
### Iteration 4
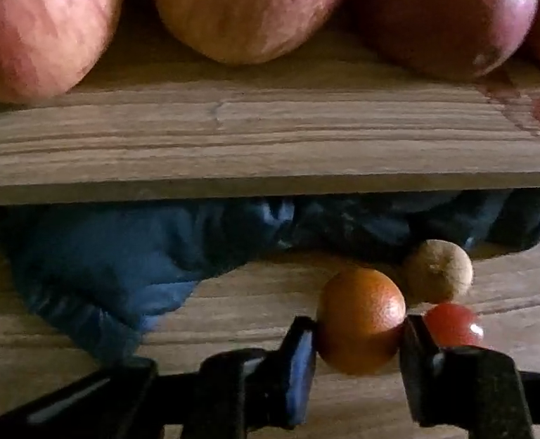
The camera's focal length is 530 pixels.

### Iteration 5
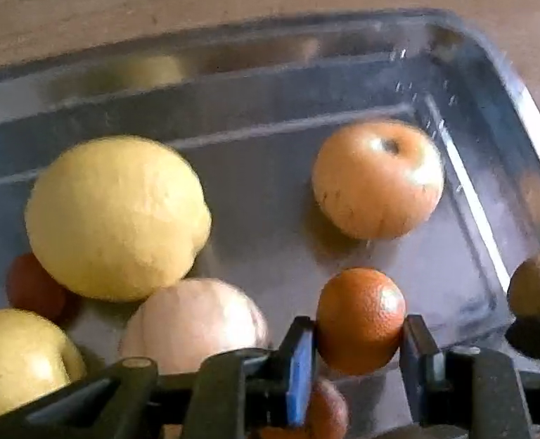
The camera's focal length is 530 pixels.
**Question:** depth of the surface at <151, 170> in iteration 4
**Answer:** 15.4 centimetres

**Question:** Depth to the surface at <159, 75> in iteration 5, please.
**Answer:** 22.9 centimetres

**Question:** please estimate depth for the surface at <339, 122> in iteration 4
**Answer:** 17.0 centimetres

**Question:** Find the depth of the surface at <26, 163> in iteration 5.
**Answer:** 21.3 centimetres

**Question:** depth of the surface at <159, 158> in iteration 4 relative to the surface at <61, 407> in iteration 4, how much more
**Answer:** 7.7 centimetres

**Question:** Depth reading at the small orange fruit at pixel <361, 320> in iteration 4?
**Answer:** 13.9 centimetres

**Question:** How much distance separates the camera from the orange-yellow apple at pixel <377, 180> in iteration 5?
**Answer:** 17.5 centimetres

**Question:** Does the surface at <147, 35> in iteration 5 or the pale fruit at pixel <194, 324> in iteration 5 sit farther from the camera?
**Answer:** the surface at <147, 35> in iteration 5

